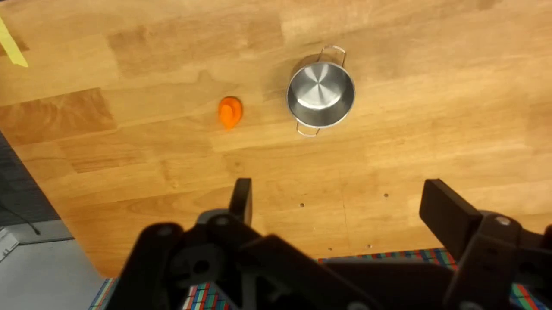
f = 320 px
Query: Could you tell me how far apart the duck at (229, 112) and the pot at (319, 116) really are in inches? Round it.
Result: 5 inches
Query: Is the duck more than 0.7 inches wide, edge to edge? True or false?
Result: true
